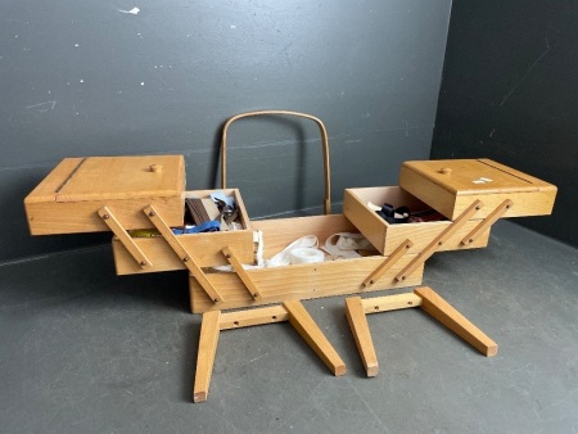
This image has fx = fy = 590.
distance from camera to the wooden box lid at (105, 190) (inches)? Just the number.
38.6
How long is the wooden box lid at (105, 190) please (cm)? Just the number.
27.0
